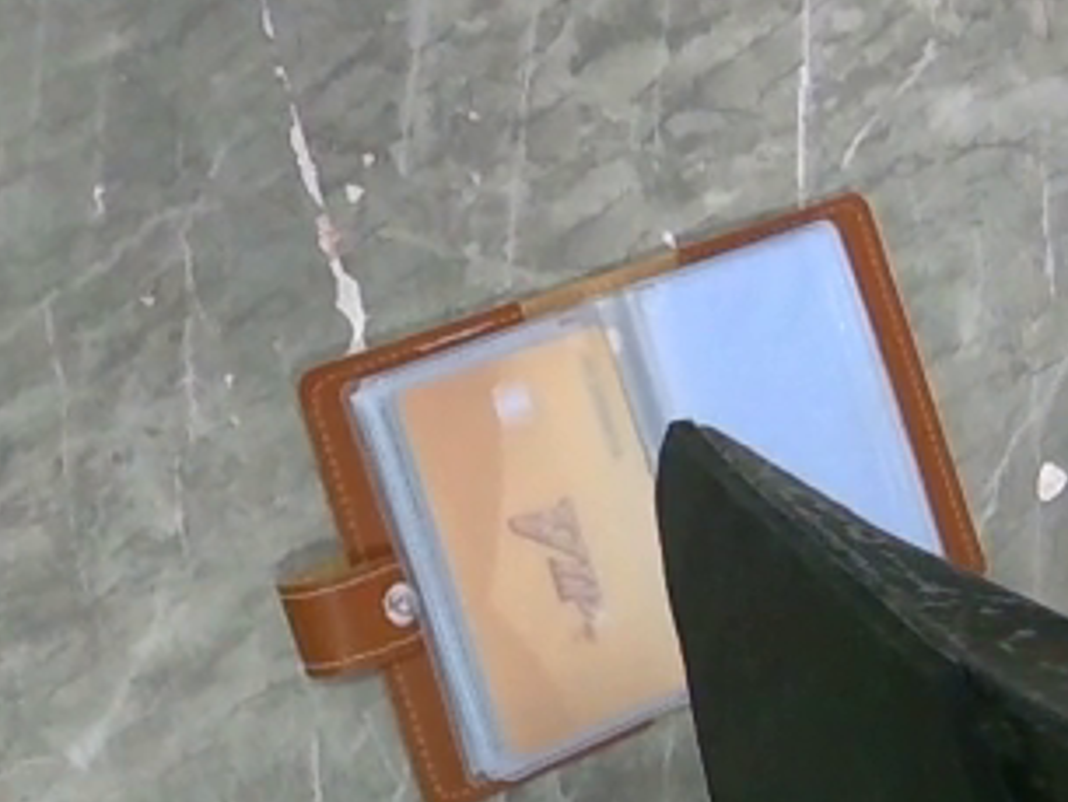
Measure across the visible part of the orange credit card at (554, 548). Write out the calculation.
True size ≈ 8.8 cm
Opposite edges: (497, 356), (608, 729)
Size in the image = √((608 - 497)² + (729 - 356)²) = 389 px
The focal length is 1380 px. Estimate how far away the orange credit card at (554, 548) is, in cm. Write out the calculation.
Distance from the camera = focal length · true size / size in the image = 1380 · 8.8 / 389 = 31.2 cm
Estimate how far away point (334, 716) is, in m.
0.31
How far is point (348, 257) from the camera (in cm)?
32.0
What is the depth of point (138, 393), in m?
0.30
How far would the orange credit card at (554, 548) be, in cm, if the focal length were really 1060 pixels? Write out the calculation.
Distance from the camera = focal length · true size / size in the image = 1060 · 8.8 / 389 = 24.0 cm
